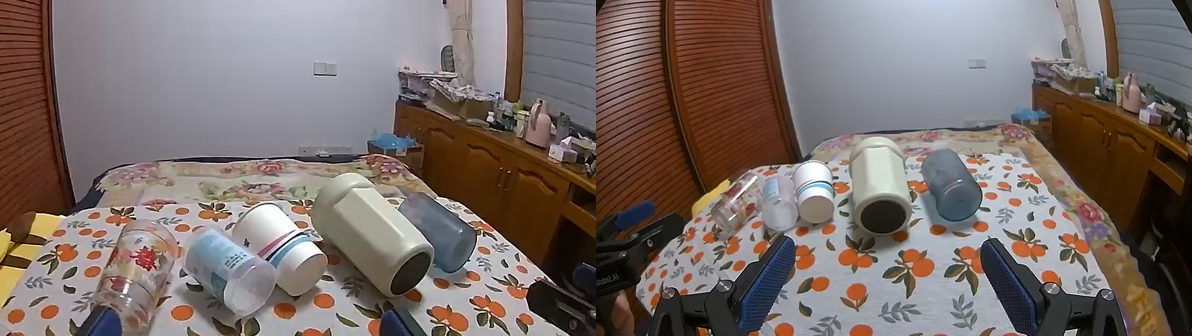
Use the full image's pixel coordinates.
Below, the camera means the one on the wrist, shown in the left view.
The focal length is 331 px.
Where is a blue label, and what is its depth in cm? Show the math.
Position in the image: (215, 255)
Edge pixels: (201, 283), (230, 240)
Apparent size = sqrt((230 - 201)**2 + (283 - 240)**2) = 52 px
Real size ~ 4.8 cm
Depth = focal length * real size / apparent size = 331 * 4.8 / 52 = 30.6 cm
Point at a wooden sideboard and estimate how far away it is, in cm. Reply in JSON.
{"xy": [496, 162], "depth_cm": 132.6}
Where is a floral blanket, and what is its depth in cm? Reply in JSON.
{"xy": [255, 177], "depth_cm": 136.1}
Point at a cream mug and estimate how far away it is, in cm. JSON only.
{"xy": [372, 236], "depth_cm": 30.6}
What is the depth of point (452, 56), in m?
1.932
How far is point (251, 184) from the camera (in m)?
1.292
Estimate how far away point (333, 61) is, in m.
2.076
